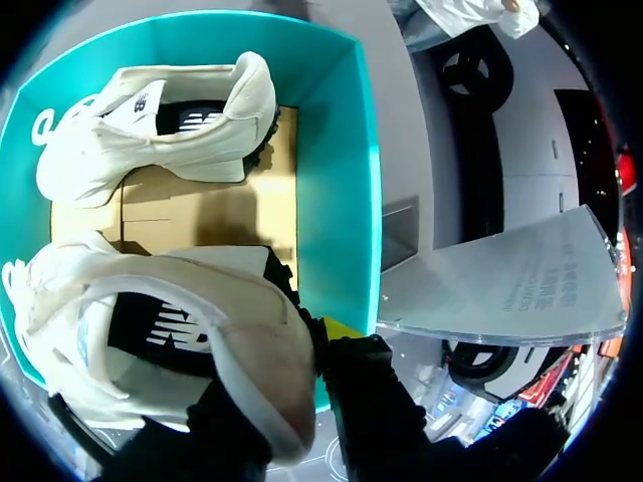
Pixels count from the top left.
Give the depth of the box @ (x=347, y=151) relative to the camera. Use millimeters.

It's 144 millimeters away.

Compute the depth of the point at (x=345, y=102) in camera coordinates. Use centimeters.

About 13.9 centimeters from the camera.

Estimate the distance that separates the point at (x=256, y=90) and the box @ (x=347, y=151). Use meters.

0.076 meters or so.

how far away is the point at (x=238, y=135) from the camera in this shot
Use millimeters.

Maybe 131 millimeters.

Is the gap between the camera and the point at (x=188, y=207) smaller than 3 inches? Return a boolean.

false

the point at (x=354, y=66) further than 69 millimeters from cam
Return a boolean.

true

